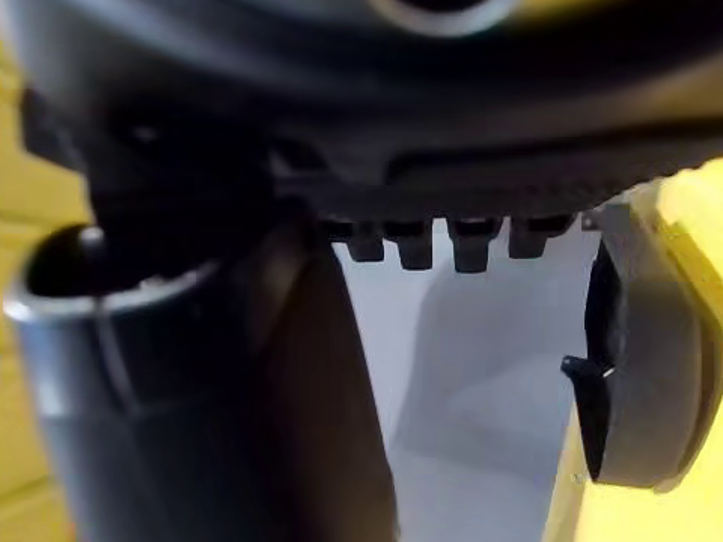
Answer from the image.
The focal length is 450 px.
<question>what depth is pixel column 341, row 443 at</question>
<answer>0.066 m</answer>
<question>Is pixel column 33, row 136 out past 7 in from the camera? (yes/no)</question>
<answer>no</answer>
